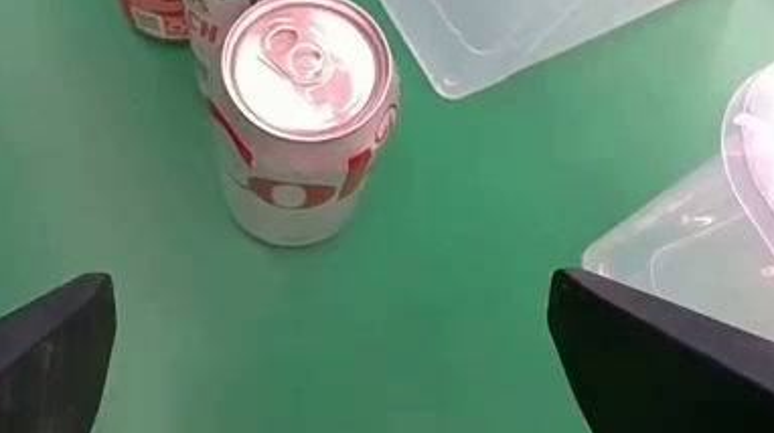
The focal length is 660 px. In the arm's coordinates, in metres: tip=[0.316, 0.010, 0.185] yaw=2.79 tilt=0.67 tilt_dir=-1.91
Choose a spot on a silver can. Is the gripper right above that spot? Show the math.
Silver can: at (300, 108)
Going straight down, the gripper lands at: (317, 375)
Offset right in the picture ≈ -0.008 m
Offset up in the picture ≈ 0.075 m
Picture right, in the arm's axes = (cos(yaw), sin(yaw)) = (cos(2.79), sin(2.79)) = (-0.939, 0.344)
Picture up, in the arm's axes = (-sin(yaw), cos(yaw)) = (-0.344, -0.939)
Move = offset right × picture right + offset up × picture up = -0.008 × (-0.939, 0.344) + 0.075 × (-0.344, -0.939) = (-0.018, -0.073) m
Goal = tip + move = (0.316, 0.010) + (-0.018, -0.073) = (0.298, -0.063) m
Distance to move = √((-0.018)² + (-0.073)²) = 0.075 m
Lined up (within 0.02 m)? 0.075 ≥ 0.02, so no
